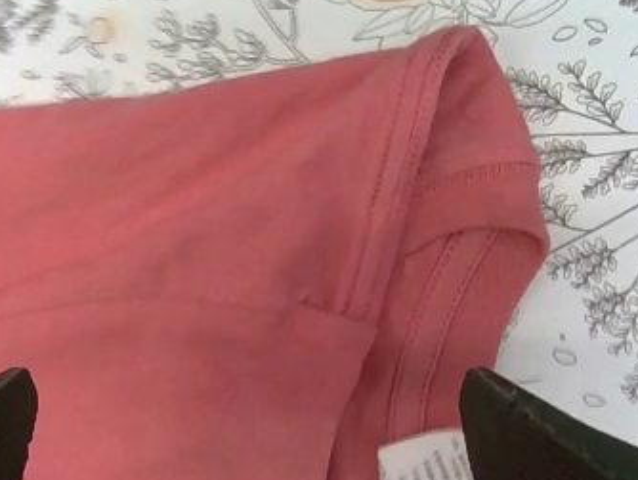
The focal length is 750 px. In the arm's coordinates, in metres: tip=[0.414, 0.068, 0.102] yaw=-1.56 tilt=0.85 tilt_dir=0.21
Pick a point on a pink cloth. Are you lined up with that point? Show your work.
Pink cloth: pixel (249, 280)
Going straight down, the gripper lands at: (312, 337)
Gap right in the picture ≈ -0.020 m
Gap up in the picture ≈ 0.018 m
Picture right, in the arm's axes = (cos(yaw), sin(yaw)) = (cos(-1.56), sin(-1.56)) = (0.011, -1.000)
Picture up, in the arm's axes = (-sin(yaw), cos(yaw)) = (1.000, 0.011)
Move = gap right · picture right + gap up · picture up = -0.020 · (0.011, -1.000) + 0.018 · (1.000, 0.011) = (0.018, 0.020) m
Goal = tip + move = (0.414, 0.068) + (0.018, 0.020) = (0.432, 0.088) m
Length of the move = √(0.018² + 0.020²) = 0.027 m
Lined up (within 0.02 m)? 0.027 ≥ 0.02, so no
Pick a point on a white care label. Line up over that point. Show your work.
White care label: pixel (425, 469)
Going straight down, the gripper lands at: (312, 337)
Gap right in the picture ≈ 0.036 m
Gap up in the picture ≈ -0.040 m
Picture right, in the arm's axes = (cos(yaw), sin(yaw)) = (cos(-1.56), sin(-1.56)) = (0.011, -1.000)
Picture up, in the arm's axes = (-sin(yaw), cos(yaw)) = (1.000, 0.011)
Move = gap right · picture right + gap up · picture up = 0.036 · (0.011, -1.000) + (-0.040) · (1.000, 0.011) = (-0.040, -0.036) m
Goal = tip + move = (0.414, 0.068) + (-0.040, -0.036) = (0.374, 0.032) m
Length of the move = √((-0.040)² + (-0.036)²) = 0.054 m
Lined up to begin with (within 0.02 m)? 0.054 ≥ 0.02, so no
